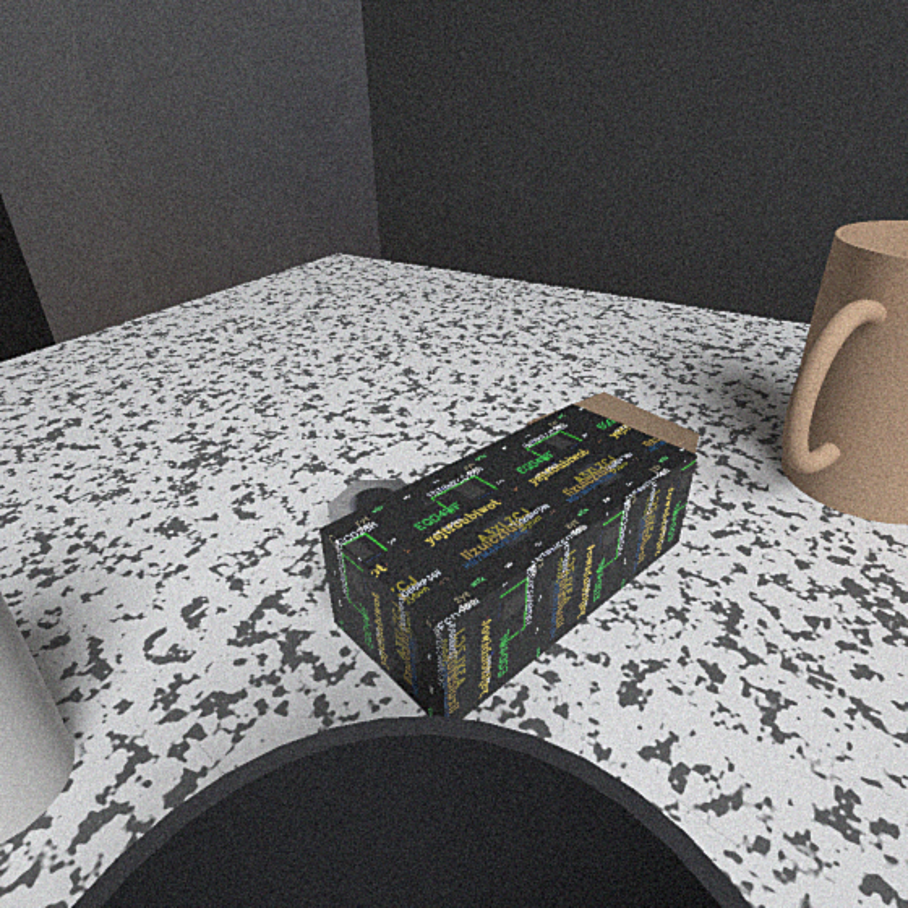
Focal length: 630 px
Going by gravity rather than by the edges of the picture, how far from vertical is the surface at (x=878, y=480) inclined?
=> Approximately 5°.
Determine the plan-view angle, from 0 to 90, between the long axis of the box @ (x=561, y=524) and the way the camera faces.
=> Approximately 48°.
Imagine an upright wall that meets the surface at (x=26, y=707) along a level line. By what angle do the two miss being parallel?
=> Approximately 2°.
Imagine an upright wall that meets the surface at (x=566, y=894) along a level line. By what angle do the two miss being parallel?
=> Approximately 0°.
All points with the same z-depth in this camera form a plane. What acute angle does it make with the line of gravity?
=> Approximately 31°.
